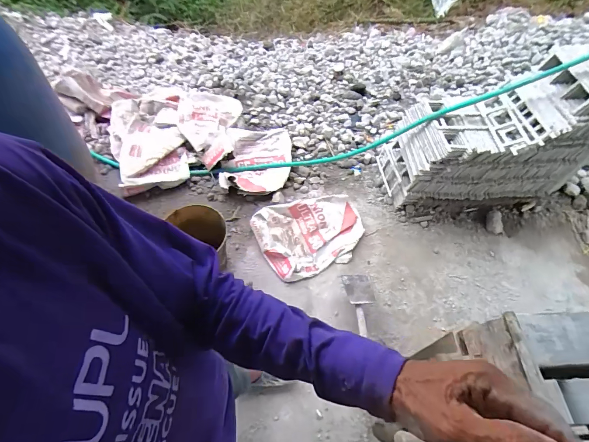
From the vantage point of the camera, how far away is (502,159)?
152.8cm

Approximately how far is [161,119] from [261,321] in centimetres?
206.7

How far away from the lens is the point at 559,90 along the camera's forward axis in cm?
147.9

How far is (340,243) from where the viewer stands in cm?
167.0

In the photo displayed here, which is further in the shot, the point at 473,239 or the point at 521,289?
the point at 473,239

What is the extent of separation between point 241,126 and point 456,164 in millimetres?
1285

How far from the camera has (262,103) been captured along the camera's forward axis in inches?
95.20

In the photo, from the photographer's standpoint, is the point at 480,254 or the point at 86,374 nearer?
the point at 86,374

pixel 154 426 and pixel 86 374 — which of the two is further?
pixel 154 426

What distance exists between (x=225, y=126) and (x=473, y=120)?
1.360 meters

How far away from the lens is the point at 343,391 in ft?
0.952

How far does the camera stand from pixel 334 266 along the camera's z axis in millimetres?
1632

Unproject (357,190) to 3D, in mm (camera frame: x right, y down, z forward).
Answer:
(364, -179, 1900)

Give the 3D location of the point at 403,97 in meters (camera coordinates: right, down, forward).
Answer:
(0.857, -0.978, 2.582)

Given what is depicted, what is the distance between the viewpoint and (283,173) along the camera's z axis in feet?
6.318

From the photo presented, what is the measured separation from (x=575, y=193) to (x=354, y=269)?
4.779 feet

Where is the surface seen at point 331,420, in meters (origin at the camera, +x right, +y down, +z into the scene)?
(0.144, 0.768, 1.257)

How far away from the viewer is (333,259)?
163.4 centimetres

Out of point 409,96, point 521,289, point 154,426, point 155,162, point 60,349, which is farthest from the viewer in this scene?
point 409,96

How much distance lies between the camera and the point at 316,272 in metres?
1.625

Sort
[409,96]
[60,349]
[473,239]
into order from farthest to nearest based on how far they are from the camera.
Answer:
[409,96] → [473,239] → [60,349]

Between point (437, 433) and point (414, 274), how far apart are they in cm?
145.7

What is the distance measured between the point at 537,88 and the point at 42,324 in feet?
6.537
